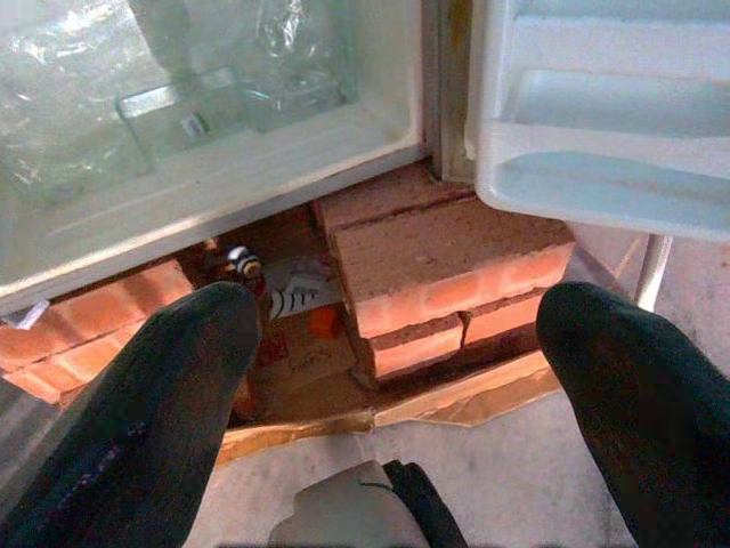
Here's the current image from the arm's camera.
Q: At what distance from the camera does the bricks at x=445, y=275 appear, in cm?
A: 40.3
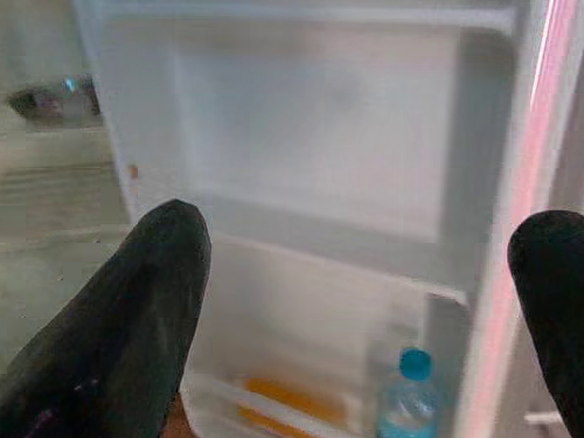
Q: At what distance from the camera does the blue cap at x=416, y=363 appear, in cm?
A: 42.3
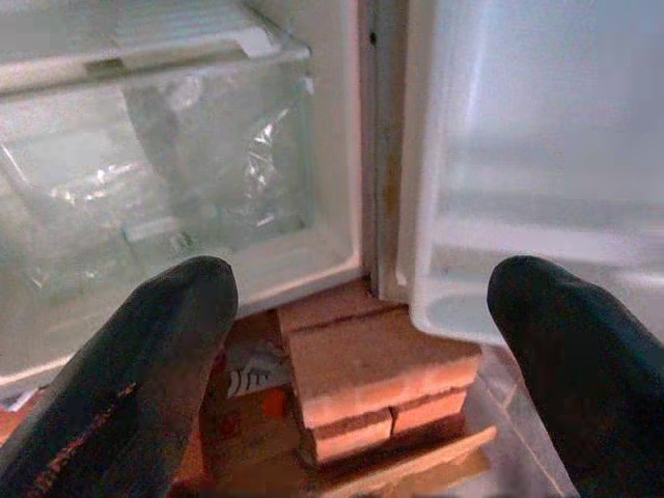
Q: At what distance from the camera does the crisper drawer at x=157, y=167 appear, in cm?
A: 44.3
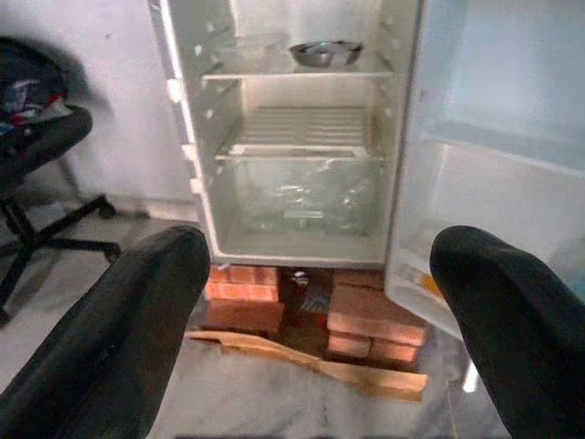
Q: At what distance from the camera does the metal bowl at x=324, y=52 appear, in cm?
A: 74.7
